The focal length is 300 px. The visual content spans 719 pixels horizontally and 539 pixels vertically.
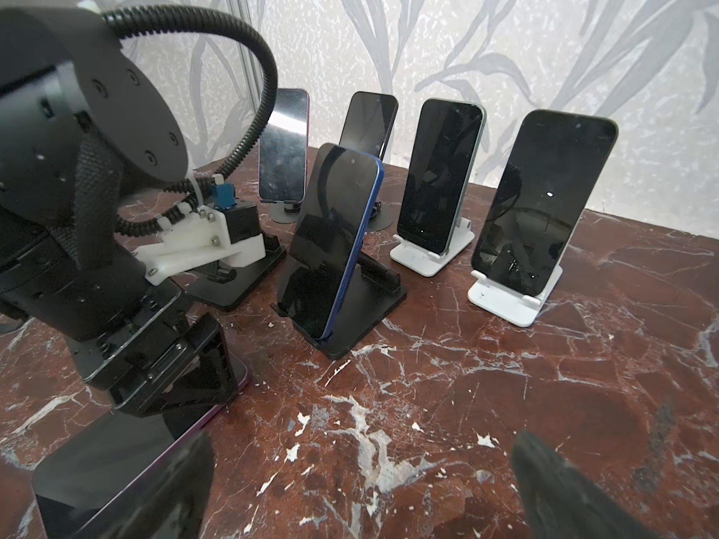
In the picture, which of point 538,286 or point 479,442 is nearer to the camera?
point 479,442

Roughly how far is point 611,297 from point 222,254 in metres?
0.385

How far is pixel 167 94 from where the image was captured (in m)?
0.662

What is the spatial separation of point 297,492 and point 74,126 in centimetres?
22.2

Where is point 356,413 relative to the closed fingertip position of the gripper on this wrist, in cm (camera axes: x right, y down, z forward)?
(-0.4, 5.7, 15.0)

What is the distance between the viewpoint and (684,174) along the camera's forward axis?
0.404 meters

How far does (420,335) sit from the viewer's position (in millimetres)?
300

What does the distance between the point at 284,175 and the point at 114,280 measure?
29.5 centimetres

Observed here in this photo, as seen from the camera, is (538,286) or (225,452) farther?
(538,286)

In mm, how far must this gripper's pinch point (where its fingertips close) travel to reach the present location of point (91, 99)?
152

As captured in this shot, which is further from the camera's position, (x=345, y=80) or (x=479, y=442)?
(x=345, y=80)

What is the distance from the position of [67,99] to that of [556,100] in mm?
553

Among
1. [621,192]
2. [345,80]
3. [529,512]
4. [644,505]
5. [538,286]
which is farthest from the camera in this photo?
[345,80]

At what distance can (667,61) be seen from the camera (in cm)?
37.0

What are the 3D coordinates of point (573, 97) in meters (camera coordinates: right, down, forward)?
(0.309, -0.231, 0.437)

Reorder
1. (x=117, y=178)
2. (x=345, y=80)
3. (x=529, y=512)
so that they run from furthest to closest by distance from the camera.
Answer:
(x=345, y=80) > (x=117, y=178) > (x=529, y=512)

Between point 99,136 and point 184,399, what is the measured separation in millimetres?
163

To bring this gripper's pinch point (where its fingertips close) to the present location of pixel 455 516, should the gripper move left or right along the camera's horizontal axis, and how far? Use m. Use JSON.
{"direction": "right", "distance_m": 0.060}

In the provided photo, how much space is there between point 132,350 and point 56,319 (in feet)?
0.138

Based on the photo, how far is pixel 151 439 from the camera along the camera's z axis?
0.233 meters

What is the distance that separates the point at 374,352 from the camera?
11.32 inches

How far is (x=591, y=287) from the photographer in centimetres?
33.4

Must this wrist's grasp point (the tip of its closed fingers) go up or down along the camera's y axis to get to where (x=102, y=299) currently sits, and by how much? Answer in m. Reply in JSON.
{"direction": "up", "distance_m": 0.035}

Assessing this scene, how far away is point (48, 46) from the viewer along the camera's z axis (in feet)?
0.353

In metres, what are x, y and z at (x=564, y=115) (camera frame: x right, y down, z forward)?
(0.171, -0.120, 0.253)

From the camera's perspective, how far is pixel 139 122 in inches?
5.49

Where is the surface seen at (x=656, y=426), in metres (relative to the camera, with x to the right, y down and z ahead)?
(0.222, 0.109, 0.224)
